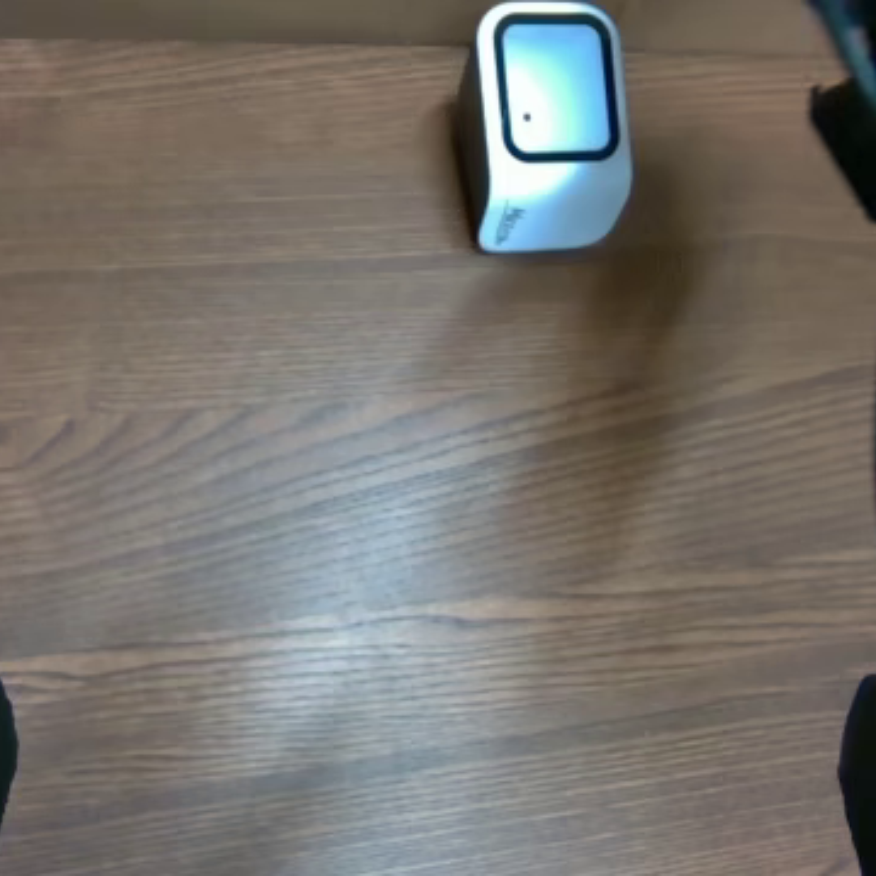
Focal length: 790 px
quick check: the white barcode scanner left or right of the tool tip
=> right
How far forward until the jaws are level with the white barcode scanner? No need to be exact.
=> 42 cm
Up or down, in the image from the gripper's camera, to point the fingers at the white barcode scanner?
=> up
